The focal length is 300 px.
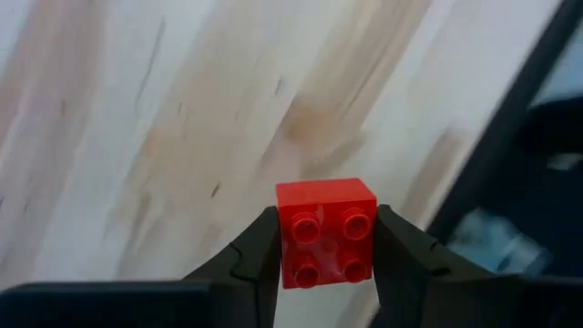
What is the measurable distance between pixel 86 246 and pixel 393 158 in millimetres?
135

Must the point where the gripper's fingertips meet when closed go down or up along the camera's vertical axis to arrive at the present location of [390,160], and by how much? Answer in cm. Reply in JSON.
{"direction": "up", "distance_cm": 2.2}

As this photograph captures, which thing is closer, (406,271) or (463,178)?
(406,271)

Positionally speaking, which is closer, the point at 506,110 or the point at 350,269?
the point at 350,269

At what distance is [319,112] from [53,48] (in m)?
0.10

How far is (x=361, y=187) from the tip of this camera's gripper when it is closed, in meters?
0.02

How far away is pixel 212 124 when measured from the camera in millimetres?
115

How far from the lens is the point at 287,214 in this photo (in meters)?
0.10

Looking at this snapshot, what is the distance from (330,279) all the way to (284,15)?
0.10 m

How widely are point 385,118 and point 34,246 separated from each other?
0.15m

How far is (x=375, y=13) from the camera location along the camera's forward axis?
12.1 cm

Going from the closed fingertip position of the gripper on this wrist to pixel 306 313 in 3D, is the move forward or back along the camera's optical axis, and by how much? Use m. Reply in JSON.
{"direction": "forward", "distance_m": 0.039}

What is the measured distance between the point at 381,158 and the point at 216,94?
3.09 inches

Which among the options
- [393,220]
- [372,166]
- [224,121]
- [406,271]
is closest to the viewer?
[406,271]

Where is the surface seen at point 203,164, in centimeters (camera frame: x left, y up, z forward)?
(3.6, 0.1, 11.7)

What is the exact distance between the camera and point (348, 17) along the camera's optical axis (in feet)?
0.39

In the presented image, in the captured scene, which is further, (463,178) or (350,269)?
(463,178)

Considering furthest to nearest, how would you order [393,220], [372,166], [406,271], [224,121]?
[372,166] → [224,121] → [393,220] → [406,271]

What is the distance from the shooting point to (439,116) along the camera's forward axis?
141mm

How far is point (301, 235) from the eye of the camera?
3.70 inches

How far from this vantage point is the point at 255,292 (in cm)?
6.5

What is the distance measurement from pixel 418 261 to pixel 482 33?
12.6 centimetres

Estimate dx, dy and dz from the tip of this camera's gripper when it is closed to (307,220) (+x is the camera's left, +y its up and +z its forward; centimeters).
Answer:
(0.6, 0.2, -1.8)

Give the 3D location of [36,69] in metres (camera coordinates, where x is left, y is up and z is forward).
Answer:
(0.085, 0.032, 0.096)

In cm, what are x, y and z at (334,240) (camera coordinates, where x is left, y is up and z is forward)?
(-1.3, -2.4, 9.7)

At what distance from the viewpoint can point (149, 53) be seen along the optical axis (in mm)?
103

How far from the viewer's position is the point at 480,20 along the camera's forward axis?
0.441 feet
